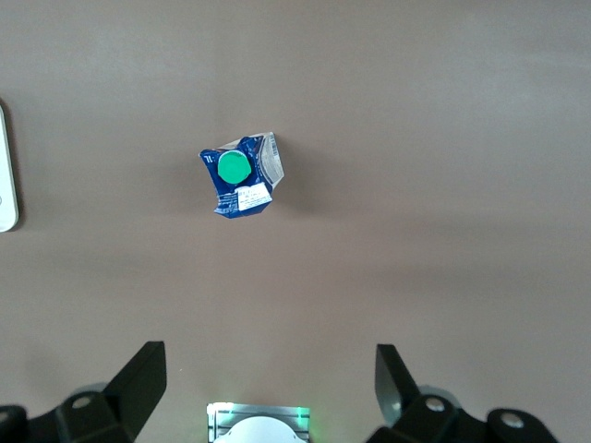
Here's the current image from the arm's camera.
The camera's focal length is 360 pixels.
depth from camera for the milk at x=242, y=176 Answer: 36.3 cm from the camera.
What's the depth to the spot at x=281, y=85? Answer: Around 52.6 cm.
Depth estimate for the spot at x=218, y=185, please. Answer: It's 37.3 cm away.
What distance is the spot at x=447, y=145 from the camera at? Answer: It's roughly 54.6 cm from the lens.
